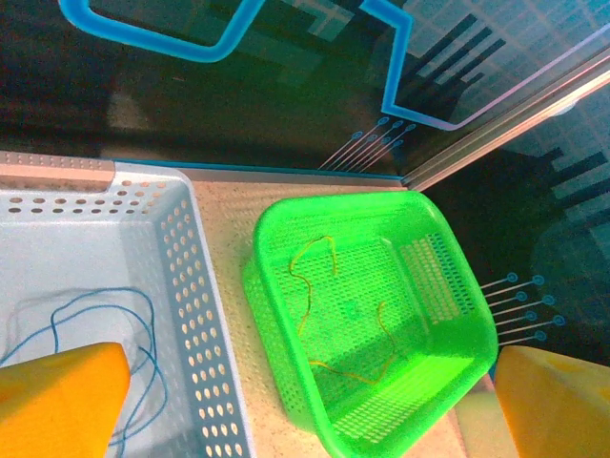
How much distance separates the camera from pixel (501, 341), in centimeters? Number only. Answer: 70.4
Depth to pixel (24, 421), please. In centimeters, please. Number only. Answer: 6.2
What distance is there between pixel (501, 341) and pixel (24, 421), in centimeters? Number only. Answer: 79.0
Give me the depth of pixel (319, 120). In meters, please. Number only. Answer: 0.484
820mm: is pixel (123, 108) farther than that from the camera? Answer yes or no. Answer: No
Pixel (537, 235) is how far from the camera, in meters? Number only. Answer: 0.652
